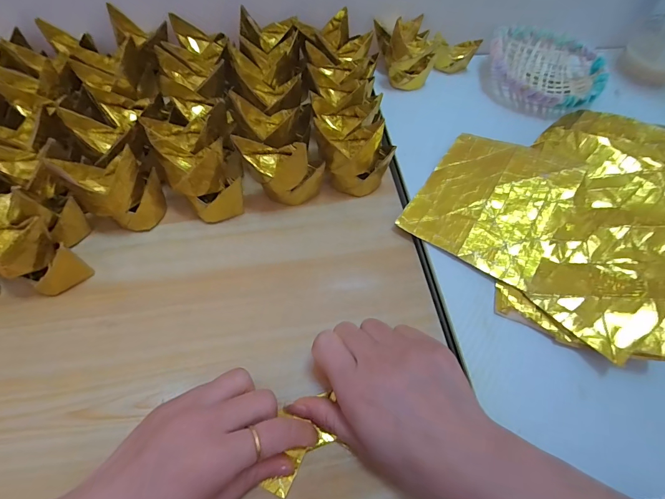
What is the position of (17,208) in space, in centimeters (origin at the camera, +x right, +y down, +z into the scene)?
(-22.4, -2.9, 24.8)

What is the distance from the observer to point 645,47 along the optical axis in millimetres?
407

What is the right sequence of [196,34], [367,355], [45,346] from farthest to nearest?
[196,34] → [45,346] → [367,355]

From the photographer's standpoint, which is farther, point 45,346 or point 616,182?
point 616,182

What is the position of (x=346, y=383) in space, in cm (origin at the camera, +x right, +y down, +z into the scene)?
(0.8, 7.9, 20.6)

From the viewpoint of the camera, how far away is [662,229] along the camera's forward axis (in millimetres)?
264

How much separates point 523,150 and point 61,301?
403mm

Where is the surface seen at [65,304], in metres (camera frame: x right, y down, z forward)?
(-0.201, 0.042, 0.263)

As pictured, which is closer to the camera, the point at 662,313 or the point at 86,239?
the point at 662,313

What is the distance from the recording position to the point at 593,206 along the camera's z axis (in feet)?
0.936

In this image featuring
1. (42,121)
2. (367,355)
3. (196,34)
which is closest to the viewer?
(367,355)

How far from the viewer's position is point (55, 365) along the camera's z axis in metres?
0.242

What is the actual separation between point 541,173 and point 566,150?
0.114 ft

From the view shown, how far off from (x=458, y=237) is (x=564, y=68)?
0.294m

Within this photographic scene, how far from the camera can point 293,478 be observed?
0.700 feet

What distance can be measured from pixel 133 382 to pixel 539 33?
54.1 cm

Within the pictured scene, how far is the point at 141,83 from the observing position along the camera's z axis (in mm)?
351

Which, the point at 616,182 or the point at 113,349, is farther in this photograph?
the point at 616,182

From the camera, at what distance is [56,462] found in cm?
21.8

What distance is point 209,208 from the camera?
28.9 cm

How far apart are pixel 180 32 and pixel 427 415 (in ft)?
1.321

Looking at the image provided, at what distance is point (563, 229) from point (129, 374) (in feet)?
1.125

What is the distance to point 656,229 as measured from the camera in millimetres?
265
